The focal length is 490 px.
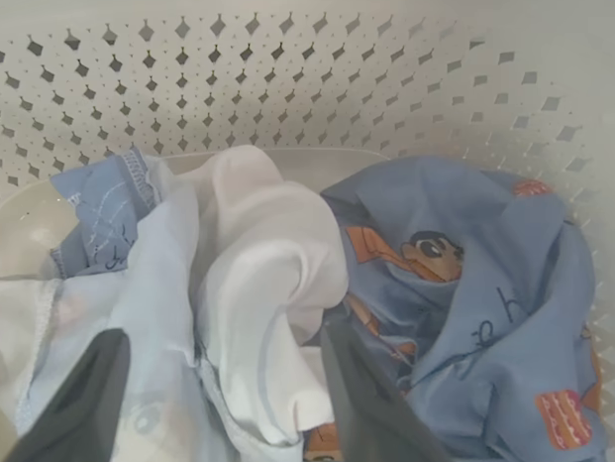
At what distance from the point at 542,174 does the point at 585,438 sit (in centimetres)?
9.0

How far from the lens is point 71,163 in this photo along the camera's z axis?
178 mm

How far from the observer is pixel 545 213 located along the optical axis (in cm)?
17.9

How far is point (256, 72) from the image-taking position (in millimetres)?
162

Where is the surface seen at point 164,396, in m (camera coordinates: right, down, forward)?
(-0.041, 0.048, 0.135)

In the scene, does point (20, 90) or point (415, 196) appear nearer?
point (20, 90)

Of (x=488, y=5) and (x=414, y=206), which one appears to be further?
(x=414, y=206)

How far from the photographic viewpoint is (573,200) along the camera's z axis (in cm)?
18.4

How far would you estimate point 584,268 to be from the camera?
0.171 m

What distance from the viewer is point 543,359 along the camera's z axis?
144 millimetres

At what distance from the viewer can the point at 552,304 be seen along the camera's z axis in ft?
0.502

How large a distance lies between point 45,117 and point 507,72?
0.494 feet

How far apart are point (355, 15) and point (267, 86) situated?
0.122ft

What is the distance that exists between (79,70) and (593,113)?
0.521 feet

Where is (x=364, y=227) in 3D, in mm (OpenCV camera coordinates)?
(22, -1, 196)

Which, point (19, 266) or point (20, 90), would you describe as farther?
point (19, 266)

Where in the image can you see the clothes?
(249,282)

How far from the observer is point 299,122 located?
0.190 m
